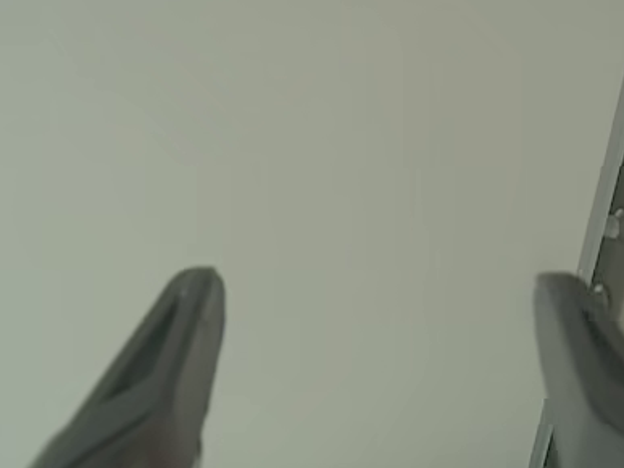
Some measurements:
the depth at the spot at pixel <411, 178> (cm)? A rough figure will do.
About 73 cm
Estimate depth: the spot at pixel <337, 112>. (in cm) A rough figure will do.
About 69 cm
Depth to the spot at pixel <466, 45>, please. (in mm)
About 670 mm
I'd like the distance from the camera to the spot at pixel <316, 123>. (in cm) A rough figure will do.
About 69 cm
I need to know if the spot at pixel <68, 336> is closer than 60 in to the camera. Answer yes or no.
Yes
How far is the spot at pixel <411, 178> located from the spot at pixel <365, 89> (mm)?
About 98 mm
